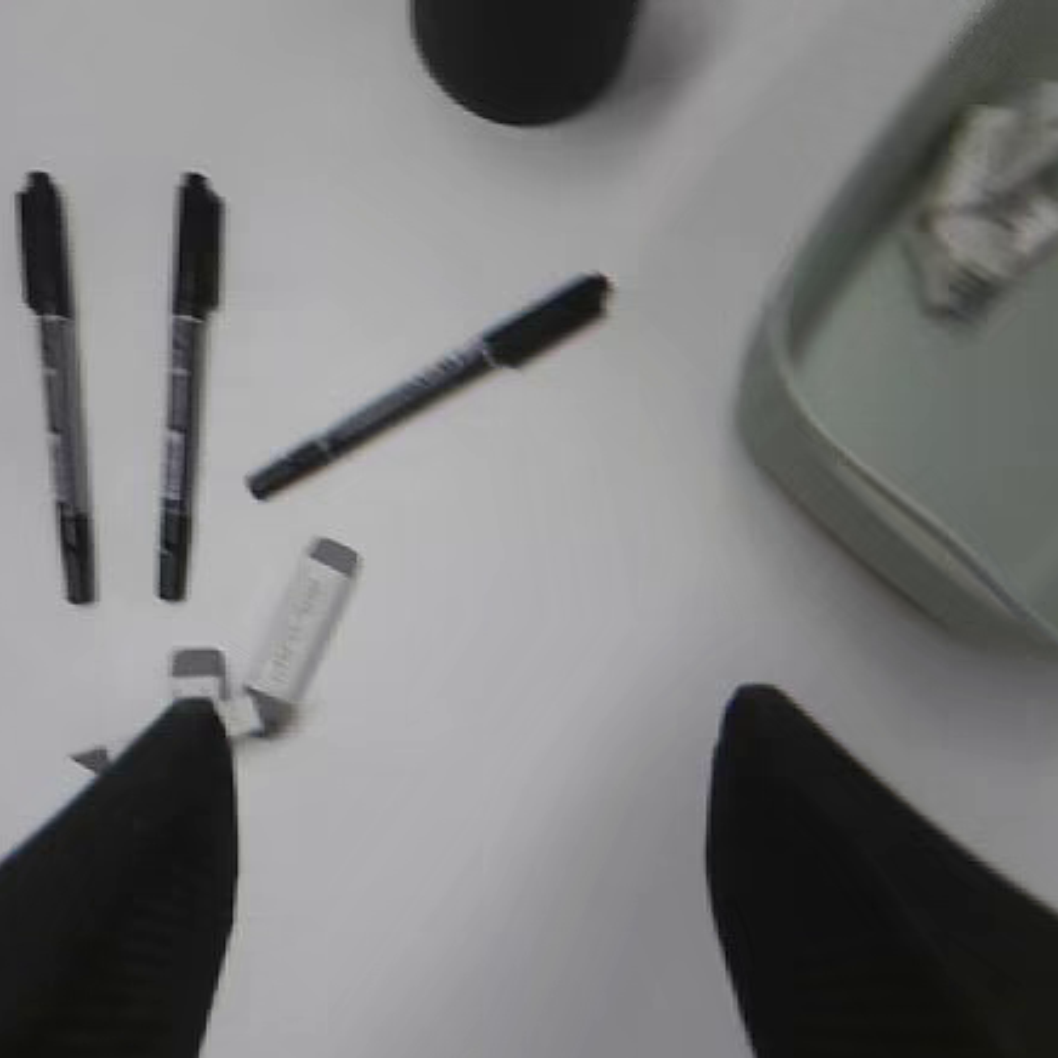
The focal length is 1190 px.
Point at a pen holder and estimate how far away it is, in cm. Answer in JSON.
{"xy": [522, 61], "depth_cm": 37.9}
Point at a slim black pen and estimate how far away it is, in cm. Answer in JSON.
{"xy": [200, 212], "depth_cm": 39.2}
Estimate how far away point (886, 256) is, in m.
0.415
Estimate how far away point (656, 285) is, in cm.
40.7
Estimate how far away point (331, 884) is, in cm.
37.4
